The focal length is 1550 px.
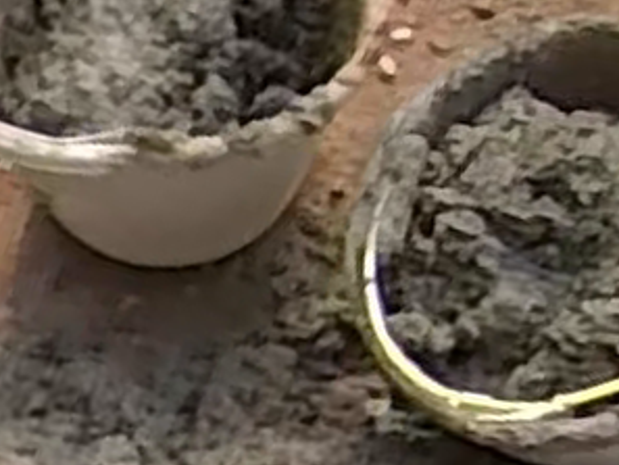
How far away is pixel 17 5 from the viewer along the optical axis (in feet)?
3.420

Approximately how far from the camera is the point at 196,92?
99.5 centimetres

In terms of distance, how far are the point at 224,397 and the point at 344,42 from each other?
0.787 feet

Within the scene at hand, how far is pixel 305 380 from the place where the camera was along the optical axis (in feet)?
3.429

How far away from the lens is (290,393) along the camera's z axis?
1028mm

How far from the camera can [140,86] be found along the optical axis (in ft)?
3.252

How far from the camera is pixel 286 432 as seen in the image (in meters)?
0.969

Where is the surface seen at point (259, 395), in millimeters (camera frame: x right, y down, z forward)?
(-32, 106, 1022)

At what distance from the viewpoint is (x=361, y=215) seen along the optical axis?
2.959 ft

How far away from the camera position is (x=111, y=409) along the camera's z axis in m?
0.984

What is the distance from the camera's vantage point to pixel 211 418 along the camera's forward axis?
0.992 metres

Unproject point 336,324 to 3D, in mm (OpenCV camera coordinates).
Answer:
(19, 63, 1073)

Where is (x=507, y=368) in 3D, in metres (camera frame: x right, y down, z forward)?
(0.112, 0.076, 0.880)

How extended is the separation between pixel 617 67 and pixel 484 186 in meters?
0.138
